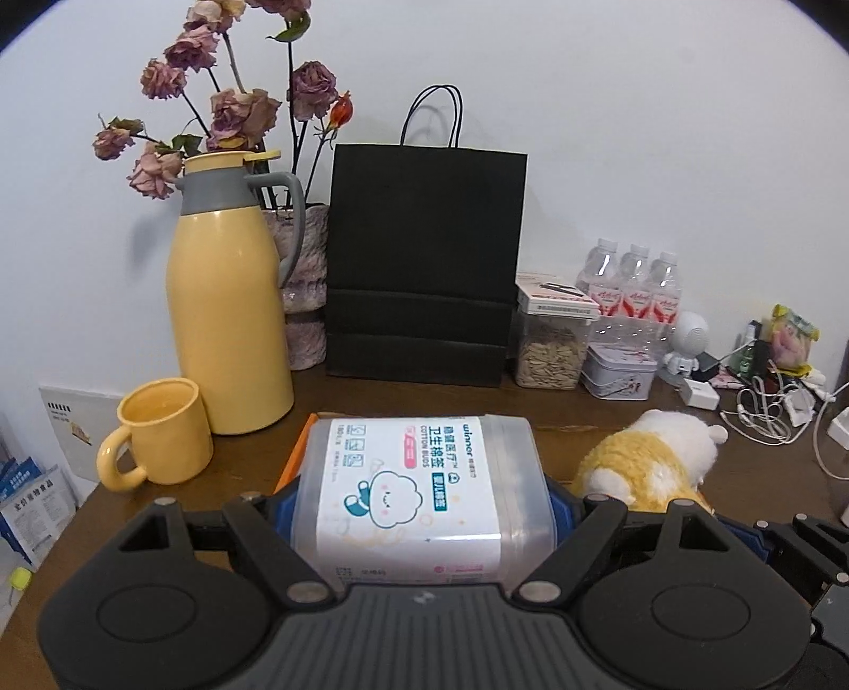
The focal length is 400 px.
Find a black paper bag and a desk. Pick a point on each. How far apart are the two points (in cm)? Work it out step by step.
Black paper bag: at (425, 266), depth ~ 49.6 cm
Desk: at (611, 409), depth ~ 52.3 cm
Gap across the image ~ 32.7 cm
Depth gap = 52.3 - 49.6 = 2.7 cm
Total distance = sqrt(gap across the image**2 + depth gap**2) = sqrt(32.7**2 + 2.7**2) = 32.8 cm
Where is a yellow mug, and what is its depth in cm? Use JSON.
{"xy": [159, 433], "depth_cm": 30.4}
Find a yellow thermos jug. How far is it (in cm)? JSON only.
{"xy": [228, 319], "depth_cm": 36.4}
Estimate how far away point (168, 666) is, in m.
0.04
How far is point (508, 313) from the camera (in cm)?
51.2
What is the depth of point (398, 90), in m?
0.47
